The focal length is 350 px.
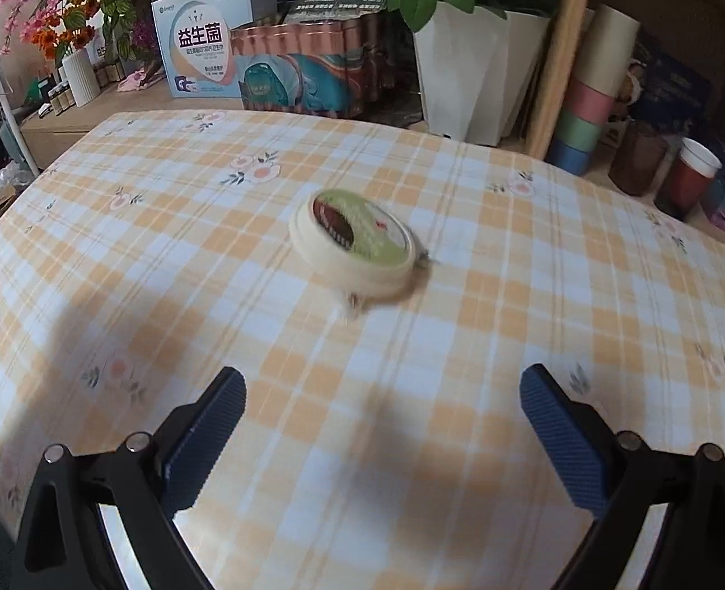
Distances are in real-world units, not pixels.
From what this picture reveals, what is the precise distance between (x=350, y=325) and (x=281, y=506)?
12.0cm

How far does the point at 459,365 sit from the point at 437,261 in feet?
0.273

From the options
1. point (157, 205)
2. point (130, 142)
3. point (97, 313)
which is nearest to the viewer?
point (97, 313)

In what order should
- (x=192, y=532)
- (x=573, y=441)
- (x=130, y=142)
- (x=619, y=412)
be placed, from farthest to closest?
(x=130, y=142)
(x=619, y=412)
(x=192, y=532)
(x=573, y=441)

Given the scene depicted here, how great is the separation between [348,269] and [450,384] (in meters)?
0.091

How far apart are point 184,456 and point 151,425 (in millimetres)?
144

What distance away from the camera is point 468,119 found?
0.366m

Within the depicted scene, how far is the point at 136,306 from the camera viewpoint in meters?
0.230

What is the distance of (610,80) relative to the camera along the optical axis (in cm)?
25.2

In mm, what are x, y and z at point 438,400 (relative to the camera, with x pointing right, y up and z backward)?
(43, -61, -190)

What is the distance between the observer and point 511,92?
1.079 feet

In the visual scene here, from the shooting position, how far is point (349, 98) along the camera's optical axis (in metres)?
0.396

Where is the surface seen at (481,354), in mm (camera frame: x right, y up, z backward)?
(74, -38, -207)

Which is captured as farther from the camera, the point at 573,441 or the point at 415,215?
the point at 415,215

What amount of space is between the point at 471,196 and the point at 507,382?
17.8cm

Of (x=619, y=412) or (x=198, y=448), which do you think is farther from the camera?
(x=619, y=412)

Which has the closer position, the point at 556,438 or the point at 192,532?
the point at 556,438

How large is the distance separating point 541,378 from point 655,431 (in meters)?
0.175

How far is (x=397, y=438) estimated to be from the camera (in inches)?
7.02

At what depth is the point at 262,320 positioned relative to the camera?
0.735 feet

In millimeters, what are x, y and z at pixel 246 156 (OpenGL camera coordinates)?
(-132, 152, -346)

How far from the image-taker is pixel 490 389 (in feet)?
0.631

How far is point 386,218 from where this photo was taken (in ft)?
0.794
